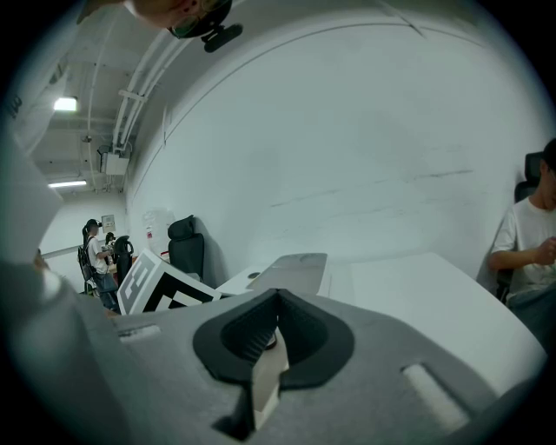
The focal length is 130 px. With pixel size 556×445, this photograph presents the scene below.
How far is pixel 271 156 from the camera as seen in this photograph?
0.609 m

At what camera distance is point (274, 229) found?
0.660 m

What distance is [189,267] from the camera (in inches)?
33.55

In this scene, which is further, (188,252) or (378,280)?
(188,252)

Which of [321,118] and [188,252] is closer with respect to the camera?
[321,118]

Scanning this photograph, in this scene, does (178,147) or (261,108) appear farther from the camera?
(178,147)

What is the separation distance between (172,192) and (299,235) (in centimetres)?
128.0

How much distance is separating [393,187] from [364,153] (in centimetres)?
17.9

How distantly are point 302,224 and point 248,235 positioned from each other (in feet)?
1.069

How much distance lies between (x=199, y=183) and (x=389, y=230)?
1164mm

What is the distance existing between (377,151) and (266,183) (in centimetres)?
52.2

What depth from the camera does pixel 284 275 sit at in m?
0.369

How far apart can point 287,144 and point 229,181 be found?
0.395 m

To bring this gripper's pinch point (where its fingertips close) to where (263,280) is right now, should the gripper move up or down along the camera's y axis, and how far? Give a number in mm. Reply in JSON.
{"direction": "down", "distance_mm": 115}

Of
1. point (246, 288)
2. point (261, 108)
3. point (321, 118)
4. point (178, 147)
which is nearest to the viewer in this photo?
point (246, 288)

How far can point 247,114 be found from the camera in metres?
0.626

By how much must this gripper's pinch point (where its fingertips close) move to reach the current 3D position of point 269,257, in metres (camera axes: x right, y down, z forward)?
(-0.042, 0.135, 0.593)

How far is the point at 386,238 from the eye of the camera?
1.493ft

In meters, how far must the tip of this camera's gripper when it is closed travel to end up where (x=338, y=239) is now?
0.511

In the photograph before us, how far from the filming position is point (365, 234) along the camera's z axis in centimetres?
49.1

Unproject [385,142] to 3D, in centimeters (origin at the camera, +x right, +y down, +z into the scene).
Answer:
(43.4, -32.7, 39.8)

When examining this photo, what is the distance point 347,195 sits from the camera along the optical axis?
19.73 inches

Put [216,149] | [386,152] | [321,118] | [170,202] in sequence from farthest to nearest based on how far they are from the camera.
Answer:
[170,202], [216,149], [321,118], [386,152]

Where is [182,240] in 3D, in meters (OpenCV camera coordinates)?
(-0.771, 0.137, 0.904)

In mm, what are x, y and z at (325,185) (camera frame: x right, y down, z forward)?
(199, -161, 531)

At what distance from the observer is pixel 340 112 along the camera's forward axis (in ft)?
1.460

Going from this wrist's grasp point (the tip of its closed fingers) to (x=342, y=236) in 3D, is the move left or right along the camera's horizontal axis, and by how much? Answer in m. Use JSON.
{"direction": "right", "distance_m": 0.283}
